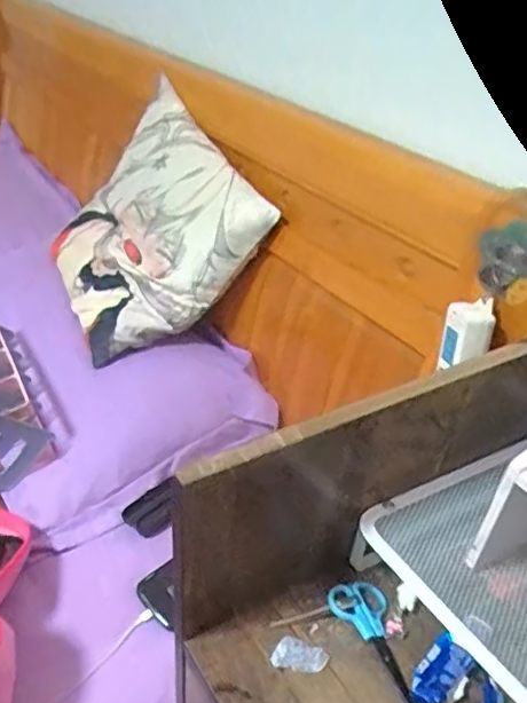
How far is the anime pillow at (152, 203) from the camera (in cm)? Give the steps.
Edge pixels: (233, 167), (91, 361)
Real size ~ 37.7 cm
Size in the image = sqrt((233 - 91)**2 + (361 - 167)**2) = 240 px
Focal length ~ 650 px
Distance = focal length * real size / size in the image = 650 * 37.7 / 240 = 102.1 cm
